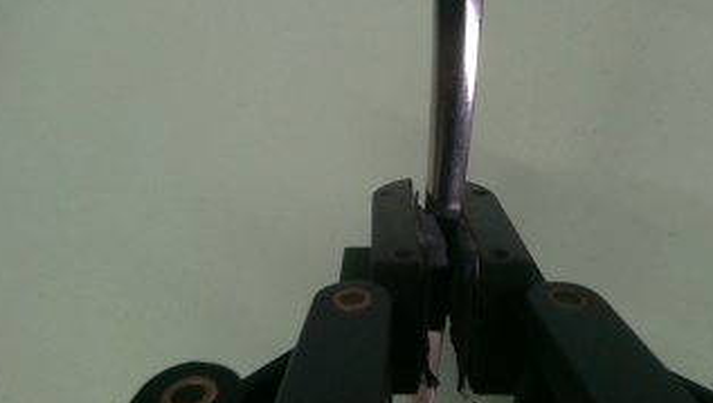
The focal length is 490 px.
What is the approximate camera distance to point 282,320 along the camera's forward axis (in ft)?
0.491

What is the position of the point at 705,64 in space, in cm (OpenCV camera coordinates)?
(8.7, -3.4, 11.5)

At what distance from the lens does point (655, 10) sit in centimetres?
12.1

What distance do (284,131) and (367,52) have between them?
37 mm

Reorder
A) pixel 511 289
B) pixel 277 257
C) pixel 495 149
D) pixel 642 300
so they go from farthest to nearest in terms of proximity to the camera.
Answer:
pixel 277 257
pixel 495 149
pixel 642 300
pixel 511 289

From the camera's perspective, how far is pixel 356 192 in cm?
14.8

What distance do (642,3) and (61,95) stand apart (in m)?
0.215

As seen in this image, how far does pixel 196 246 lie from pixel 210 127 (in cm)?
4.2

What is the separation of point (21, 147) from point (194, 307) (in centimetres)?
11.5

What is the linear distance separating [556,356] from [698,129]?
8.7cm

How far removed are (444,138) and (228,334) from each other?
0.347 ft

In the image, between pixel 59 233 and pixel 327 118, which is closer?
pixel 327 118

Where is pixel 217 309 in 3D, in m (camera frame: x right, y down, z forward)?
(-0.044, 0.034, 0.160)

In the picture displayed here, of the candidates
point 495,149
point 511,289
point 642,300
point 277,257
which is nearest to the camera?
point 511,289

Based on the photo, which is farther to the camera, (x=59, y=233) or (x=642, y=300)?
(x=59, y=233)

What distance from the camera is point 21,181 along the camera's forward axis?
0.683 feet

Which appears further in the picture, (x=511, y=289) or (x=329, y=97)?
(x=329, y=97)

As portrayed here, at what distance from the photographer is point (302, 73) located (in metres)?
0.163

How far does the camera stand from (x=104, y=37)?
20.5 centimetres

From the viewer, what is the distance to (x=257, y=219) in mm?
160

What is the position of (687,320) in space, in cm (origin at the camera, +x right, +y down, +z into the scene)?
(7.6, 2.7, 10.7)

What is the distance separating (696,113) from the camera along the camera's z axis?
11.4 cm

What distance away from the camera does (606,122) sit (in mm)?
122
